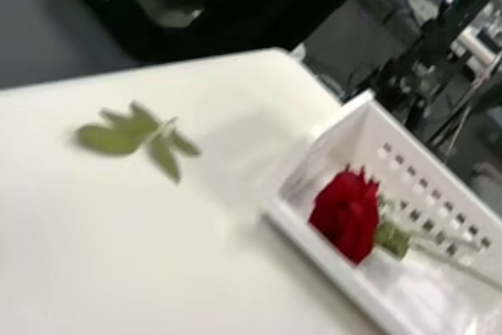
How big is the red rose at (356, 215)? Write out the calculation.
True span ≈ 7.8 cm
Edges: (326, 187), (374, 232)
Span in pixels = √((374 − 326)² + (232 − 187)²) = 66 px
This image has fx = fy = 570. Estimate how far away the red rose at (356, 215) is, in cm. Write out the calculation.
Distance = focal length × true span / span in pixels = 570 × 7.8 / 66 = 67.4 cm
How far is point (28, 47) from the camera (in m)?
1.863
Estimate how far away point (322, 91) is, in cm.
109.6
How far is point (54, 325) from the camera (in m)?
0.420
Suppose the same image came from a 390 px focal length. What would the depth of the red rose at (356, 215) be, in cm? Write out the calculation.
Distance = focal length × true span / span in pixels = 390 × 7.8 / 66 = 46.1 cm
